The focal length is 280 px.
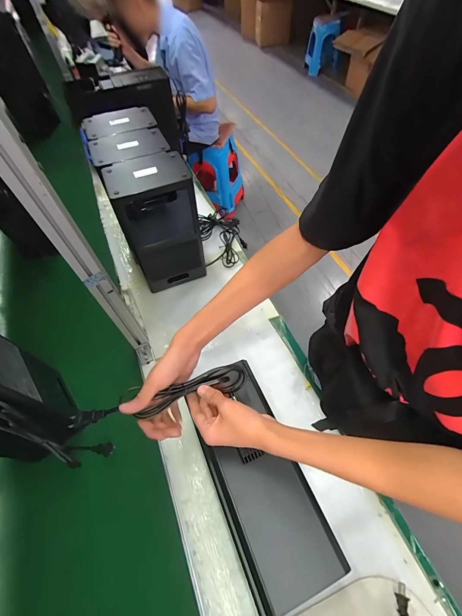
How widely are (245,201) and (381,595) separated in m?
2.18

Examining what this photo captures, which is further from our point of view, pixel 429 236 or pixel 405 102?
pixel 429 236

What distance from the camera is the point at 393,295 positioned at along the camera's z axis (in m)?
0.31

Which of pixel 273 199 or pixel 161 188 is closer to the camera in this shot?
pixel 161 188

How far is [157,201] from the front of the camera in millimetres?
666

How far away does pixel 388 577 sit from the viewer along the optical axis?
533 mm

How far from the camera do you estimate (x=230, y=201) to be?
2.14m

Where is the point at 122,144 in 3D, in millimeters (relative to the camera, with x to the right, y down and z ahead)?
(-285, -429, 735)

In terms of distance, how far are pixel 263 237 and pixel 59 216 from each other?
198.7cm

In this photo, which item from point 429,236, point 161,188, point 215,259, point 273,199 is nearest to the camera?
point 429,236

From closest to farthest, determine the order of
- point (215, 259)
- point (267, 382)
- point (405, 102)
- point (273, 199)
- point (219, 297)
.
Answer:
point (405, 102) < point (219, 297) < point (267, 382) < point (215, 259) < point (273, 199)

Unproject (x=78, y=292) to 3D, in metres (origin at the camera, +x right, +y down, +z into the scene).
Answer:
(-0.571, -0.057, 1.050)

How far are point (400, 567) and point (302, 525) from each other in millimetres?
292

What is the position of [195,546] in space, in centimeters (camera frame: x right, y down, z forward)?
(-7.1, 47.5, 55.8)

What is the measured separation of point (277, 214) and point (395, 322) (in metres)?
2.17

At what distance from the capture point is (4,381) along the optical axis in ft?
1.63

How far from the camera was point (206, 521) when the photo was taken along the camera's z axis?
58.0cm

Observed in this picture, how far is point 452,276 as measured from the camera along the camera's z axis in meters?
0.23

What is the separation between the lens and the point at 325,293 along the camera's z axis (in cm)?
114.8

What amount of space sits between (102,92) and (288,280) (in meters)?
1.78

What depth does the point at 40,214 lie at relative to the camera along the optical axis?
0.42 m

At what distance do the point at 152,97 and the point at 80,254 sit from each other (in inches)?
34.60
